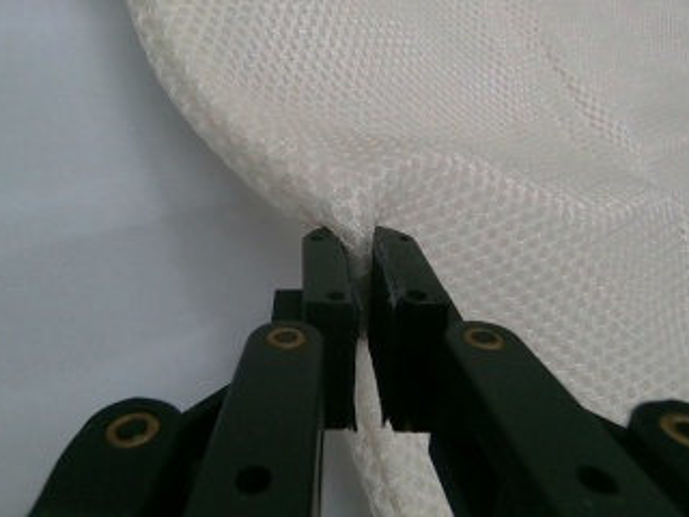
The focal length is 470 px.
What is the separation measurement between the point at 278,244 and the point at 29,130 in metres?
0.08

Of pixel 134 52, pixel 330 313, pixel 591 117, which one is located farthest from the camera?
pixel 591 117

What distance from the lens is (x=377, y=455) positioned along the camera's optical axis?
109 mm

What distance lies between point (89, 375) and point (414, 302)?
9.2 cm

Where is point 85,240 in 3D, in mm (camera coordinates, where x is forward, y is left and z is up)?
(127, 74, 5)

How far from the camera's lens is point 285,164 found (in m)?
0.12

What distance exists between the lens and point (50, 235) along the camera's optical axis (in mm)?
124

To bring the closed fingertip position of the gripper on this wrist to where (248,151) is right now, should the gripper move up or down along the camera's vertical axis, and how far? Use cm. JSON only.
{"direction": "up", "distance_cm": 3.0}

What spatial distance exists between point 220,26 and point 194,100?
43 millimetres

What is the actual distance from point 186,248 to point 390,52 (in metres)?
0.12

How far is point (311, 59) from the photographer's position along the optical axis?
16.6cm

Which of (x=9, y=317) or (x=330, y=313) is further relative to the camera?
(x=9, y=317)

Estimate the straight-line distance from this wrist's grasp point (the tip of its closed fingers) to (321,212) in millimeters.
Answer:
15

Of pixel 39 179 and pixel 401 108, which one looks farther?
pixel 401 108

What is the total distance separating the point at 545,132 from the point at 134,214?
0.588ft

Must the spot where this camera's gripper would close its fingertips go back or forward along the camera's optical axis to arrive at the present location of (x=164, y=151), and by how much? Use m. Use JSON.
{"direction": "forward", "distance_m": 0.033}

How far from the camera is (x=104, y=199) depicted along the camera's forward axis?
0.13 m

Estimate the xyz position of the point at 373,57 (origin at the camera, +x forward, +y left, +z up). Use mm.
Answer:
(183, -11, 78)

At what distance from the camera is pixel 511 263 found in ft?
0.52

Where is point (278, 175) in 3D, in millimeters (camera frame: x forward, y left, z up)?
(119, 17, 21)

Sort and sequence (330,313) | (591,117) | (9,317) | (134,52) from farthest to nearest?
(591,117) → (134,52) → (9,317) → (330,313)

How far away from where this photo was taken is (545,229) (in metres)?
0.17

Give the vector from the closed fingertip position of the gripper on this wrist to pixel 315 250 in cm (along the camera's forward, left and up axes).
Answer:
(-1.5, 0.7, 0.4)

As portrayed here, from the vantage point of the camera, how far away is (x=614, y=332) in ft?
0.58

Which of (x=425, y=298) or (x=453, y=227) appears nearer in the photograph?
(x=425, y=298)

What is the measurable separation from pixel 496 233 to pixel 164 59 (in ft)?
0.38

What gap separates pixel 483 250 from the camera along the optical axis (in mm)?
155
